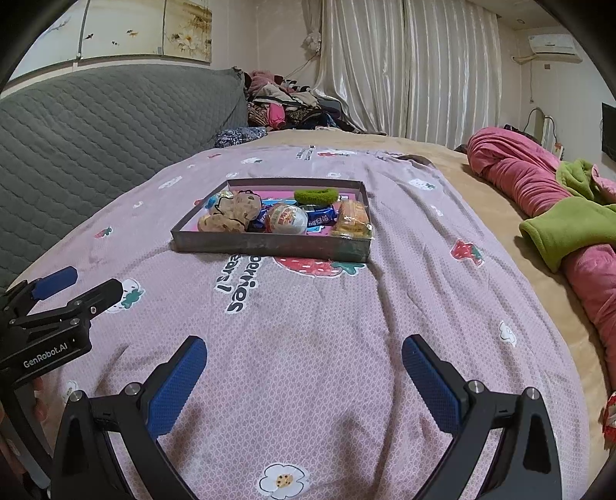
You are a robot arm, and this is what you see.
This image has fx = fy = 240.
Tell me the distance from the viewpoint to the surface at <150, 267>. Approximately 29.8 cm.
Estimate how far from the lens the surface at <449, 153> is. Approximately 106.9 cm.
Give me the range from the camera to the surface at <362, 137>. Approximately 125.6 cm.
